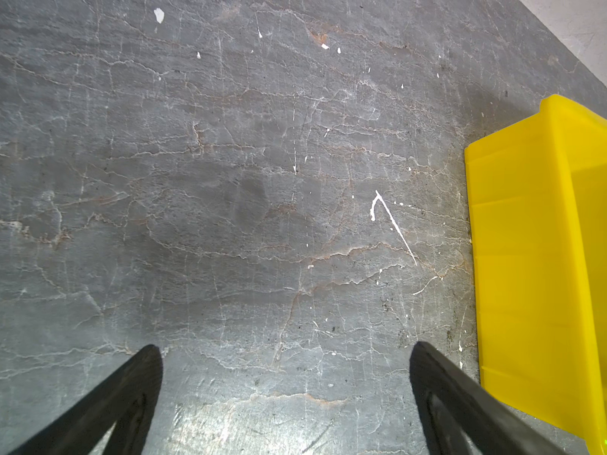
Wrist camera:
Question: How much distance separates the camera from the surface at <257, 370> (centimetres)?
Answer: roughly 16.2 cm

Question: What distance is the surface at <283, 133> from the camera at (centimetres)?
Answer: roughly 19.2 cm

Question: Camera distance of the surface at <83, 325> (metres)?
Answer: roughly 0.128 m

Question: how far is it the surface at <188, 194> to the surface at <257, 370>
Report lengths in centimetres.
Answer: roughly 11.4 cm

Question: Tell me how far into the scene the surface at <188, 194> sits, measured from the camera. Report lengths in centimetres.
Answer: roughly 15.8 cm

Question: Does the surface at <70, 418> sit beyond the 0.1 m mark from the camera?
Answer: no

